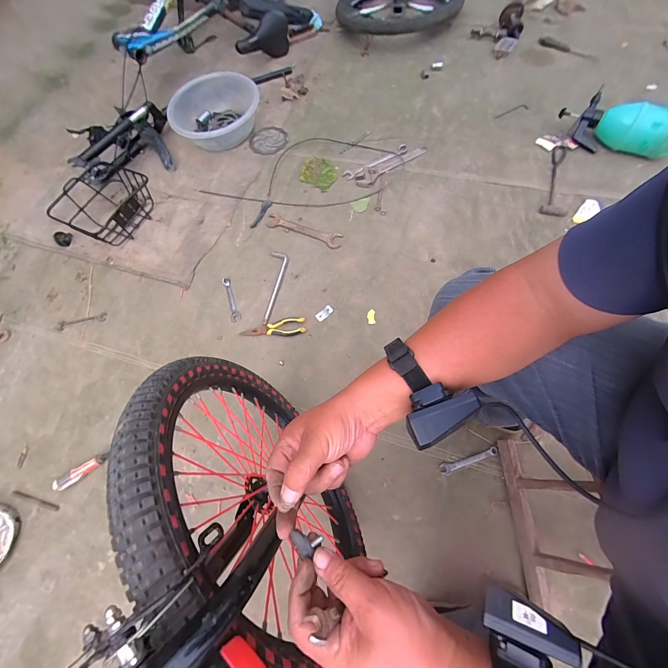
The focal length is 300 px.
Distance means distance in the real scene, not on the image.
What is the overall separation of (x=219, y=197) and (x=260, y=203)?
16.6 cm

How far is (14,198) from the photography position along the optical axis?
1162 mm

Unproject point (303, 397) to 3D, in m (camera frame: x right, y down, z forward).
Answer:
(-0.080, 0.166, 0.784)

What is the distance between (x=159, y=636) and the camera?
0.817 feet

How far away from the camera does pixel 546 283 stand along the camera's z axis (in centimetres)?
26.3

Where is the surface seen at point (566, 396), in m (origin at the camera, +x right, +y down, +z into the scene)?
(0.264, 0.072, 0.344)

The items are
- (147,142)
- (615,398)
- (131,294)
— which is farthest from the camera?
(147,142)

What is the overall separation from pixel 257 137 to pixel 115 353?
96.0 centimetres

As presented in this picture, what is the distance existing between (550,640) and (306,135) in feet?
4.535

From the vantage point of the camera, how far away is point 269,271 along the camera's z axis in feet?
3.131

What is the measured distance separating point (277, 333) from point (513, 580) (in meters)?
0.764

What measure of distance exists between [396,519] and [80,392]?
89.3 cm

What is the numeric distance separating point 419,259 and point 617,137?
0.642 metres

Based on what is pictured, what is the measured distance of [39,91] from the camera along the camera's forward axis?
1358mm

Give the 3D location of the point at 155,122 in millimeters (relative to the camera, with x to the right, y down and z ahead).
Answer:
(-705, -833, 1192)

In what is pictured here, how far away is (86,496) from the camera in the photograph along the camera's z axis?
74.9cm

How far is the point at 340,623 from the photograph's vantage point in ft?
0.804

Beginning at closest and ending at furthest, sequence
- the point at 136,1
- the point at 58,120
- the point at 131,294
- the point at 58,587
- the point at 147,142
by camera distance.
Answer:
the point at 58,587
the point at 131,294
the point at 147,142
the point at 58,120
the point at 136,1

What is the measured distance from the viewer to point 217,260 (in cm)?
94.5

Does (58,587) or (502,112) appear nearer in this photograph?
(58,587)

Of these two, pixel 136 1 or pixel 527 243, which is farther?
pixel 136 1

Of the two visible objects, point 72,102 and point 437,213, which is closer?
point 437,213

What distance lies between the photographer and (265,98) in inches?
50.54
